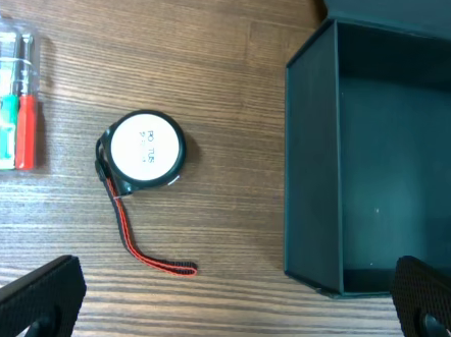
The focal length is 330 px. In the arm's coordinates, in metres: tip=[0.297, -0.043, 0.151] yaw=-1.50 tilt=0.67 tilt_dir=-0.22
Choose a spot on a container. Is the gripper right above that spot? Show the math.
Container: pixel (311, 175)
Where the gripper would land: (189, 235)
Offset right in the picture ≈ 0.080 m
Offset up in the picture ≈ 0.043 m
Picture right, in the arm's axes = (cos(yaw), sin(yaw)) = (cos(-1.50), sin(-1.50)) = (0.071, -0.997)
Picture up, in the arm's axes = (-sin(yaw), cos(yaw)) = (0.997, 0.071)
Move = offset right × picture right + offset up × picture up = 0.080 × (0.071, -0.997) + 0.043 × (0.997, 0.071) = (0.049, -0.077) m
New position = tip + move = (0.297, -0.043) + (0.049, -0.077) = (0.346, -0.120) m
Distance to move = √(0.049² + (-0.077)²) = 0.091 m
Lined up (within 0.02 m)? 0.091 ≥ 0.02, so no
